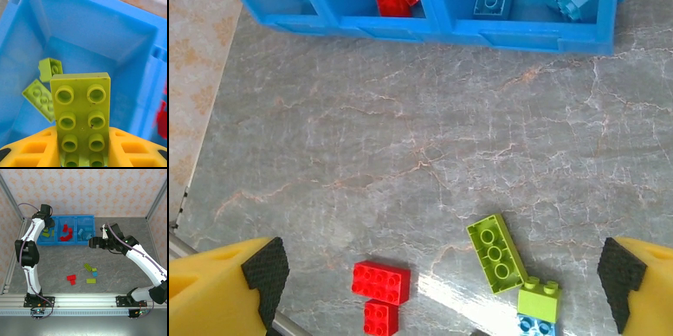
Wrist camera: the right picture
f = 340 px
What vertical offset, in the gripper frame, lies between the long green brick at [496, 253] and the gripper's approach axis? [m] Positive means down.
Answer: 0.172
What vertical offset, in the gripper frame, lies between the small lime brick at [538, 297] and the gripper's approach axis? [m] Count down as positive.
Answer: 0.175
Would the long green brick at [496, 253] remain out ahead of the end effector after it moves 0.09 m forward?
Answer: yes
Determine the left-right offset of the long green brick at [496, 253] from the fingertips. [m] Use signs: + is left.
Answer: -0.051
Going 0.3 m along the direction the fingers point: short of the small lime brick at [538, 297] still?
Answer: no
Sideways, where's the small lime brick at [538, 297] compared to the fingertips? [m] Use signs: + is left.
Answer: -0.080
